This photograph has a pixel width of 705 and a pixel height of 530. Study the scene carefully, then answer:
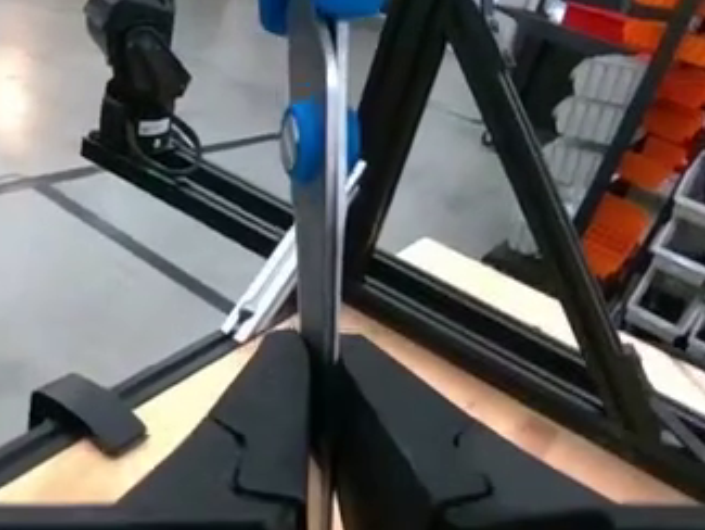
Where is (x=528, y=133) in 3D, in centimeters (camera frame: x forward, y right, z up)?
(45.2, 10.7, 8.2)

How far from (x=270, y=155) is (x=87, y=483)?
293.1cm

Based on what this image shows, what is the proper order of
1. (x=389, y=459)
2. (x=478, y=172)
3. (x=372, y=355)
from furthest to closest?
(x=478, y=172)
(x=372, y=355)
(x=389, y=459)

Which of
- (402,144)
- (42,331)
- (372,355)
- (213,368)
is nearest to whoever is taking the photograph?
(372,355)

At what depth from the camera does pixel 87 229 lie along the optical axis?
86.85 inches

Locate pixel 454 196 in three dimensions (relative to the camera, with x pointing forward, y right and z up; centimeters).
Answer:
(325.6, 44.6, 31.2)

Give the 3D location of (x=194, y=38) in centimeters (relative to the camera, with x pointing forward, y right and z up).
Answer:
(451.7, -106.0, 151.9)

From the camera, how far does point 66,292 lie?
6.119 ft

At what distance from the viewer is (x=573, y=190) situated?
262.3 centimetres

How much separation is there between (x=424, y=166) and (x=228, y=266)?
155.4 centimetres

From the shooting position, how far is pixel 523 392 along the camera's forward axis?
1.609ft

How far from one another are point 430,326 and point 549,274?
94 millimetres

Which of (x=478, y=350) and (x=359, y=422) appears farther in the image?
(x=478, y=350)

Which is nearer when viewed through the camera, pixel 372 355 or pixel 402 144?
pixel 372 355

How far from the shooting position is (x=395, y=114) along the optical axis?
475 millimetres

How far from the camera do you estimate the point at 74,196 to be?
237.8cm

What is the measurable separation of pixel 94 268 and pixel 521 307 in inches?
66.61

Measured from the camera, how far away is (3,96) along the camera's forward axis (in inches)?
119.15

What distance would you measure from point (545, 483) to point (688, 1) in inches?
96.02

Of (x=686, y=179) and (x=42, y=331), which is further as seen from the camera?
(x=686, y=179)

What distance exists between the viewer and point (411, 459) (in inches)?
2.66

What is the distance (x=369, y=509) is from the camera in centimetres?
8.0

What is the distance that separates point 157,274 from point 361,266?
5.496 ft
